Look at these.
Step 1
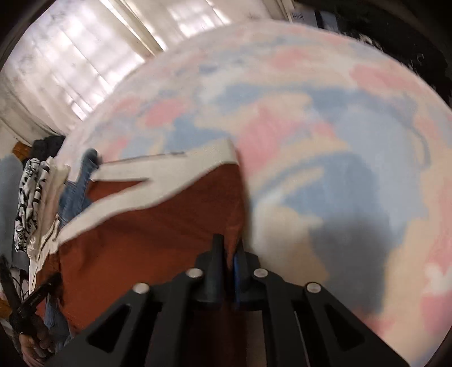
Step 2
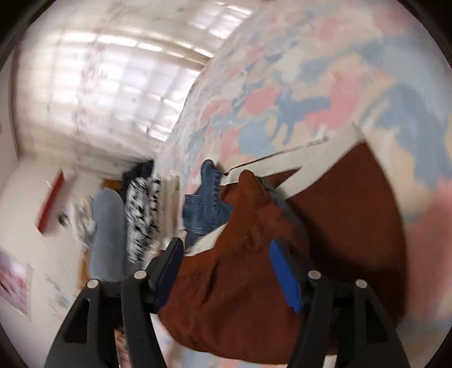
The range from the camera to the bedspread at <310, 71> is 0.21 m.
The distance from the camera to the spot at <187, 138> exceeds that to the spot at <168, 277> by 0.59 m.
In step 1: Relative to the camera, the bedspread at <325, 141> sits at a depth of 0.12 m.
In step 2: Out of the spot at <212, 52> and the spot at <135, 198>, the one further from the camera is the spot at <212, 52>.
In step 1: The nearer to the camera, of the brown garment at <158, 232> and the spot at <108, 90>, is the brown garment at <158, 232>.
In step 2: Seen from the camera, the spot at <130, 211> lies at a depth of 0.63 m.
